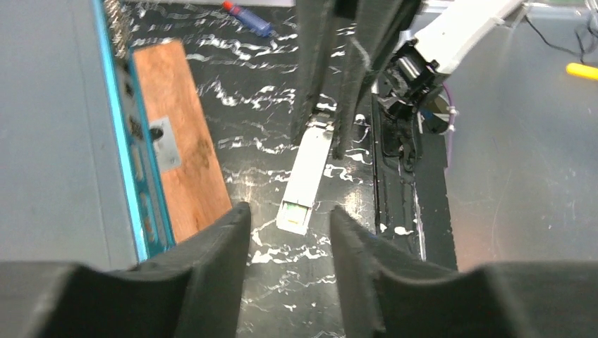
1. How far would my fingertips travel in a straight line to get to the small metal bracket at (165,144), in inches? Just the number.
17.1
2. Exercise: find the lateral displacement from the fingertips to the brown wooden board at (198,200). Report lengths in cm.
left: 15.0
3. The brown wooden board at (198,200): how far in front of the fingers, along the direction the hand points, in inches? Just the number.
7.7
